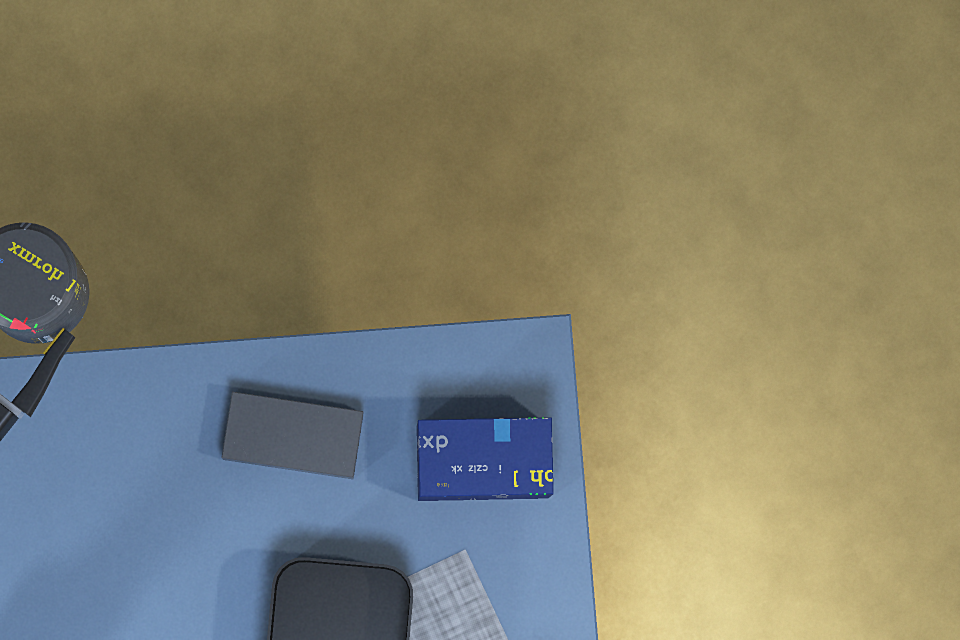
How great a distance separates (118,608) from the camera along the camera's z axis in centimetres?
254.8

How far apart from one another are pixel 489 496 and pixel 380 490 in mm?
110

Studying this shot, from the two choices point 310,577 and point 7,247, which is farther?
point 310,577

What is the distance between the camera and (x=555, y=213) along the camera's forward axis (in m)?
3.397

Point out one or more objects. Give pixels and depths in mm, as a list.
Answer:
- jar (39, 284): 2217 mm

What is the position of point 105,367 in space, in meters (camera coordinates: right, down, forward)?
(-0.330, 0.042, 2.571)

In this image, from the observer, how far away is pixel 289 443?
8.337ft

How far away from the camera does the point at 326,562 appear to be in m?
2.508

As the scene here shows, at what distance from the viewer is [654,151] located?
3.409 m

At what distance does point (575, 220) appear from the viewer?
11.144 feet

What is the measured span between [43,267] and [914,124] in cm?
148.4

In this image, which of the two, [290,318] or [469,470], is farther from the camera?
[290,318]

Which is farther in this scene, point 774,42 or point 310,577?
point 774,42

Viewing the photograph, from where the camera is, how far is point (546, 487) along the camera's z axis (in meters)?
2.497

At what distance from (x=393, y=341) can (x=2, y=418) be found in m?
0.450

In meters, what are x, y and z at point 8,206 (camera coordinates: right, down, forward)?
(-0.545, -0.131, 3.373)

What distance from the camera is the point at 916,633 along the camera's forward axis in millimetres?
3359

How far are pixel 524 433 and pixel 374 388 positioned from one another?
0.156 meters
